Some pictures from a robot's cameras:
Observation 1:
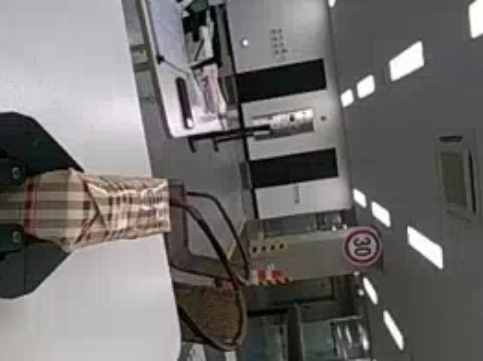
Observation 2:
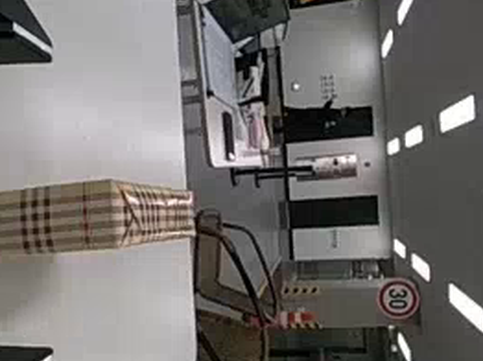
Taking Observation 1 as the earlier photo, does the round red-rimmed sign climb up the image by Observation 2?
no
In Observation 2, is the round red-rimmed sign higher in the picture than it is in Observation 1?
no
